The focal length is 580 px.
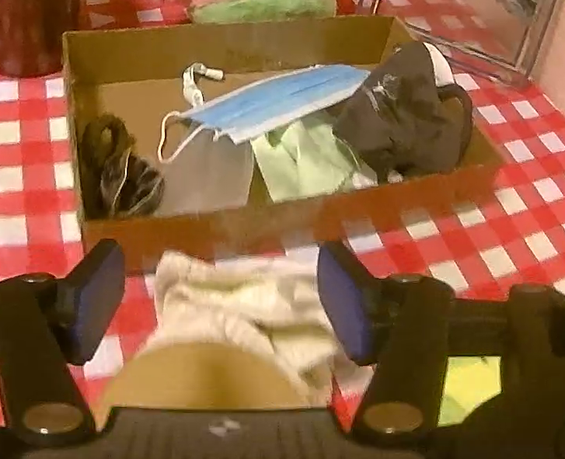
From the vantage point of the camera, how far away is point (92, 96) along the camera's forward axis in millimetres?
502

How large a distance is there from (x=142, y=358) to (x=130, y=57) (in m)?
0.348

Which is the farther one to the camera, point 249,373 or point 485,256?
point 485,256

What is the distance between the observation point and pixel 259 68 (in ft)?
1.843

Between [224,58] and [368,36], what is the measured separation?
15.5 cm

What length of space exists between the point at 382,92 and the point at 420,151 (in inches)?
2.29

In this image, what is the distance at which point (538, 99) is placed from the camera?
632mm

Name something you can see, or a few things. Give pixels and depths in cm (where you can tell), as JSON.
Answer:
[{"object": "cream cloth", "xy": [246, 304], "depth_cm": 33.1}, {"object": "black cloth", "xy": [402, 116], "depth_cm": 47.0}, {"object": "pale green cloth", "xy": [308, 163], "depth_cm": 45.1}, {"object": "blue face mask", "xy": [278, 102], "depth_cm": 48.5}, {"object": "dark cord", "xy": [114, 163]}, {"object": "shallow cardboard box", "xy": [207, 226], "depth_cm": 38.4}]

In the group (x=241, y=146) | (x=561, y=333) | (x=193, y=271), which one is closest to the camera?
(x=561, y=333)

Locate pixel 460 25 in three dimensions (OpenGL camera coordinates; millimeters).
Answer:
(207, 224, -610)

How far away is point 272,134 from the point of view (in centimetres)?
46.4

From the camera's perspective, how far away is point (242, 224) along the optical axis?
0.396 meters

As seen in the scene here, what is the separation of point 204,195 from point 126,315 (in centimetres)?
10.6

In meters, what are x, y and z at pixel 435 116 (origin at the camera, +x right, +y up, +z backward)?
(0.131, 0.092, -0.475)

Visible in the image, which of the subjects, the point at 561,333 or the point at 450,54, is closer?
the point at 561,333

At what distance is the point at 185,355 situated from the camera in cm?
24.1

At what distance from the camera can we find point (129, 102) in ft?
1.659

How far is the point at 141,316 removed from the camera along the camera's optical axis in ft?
1.289
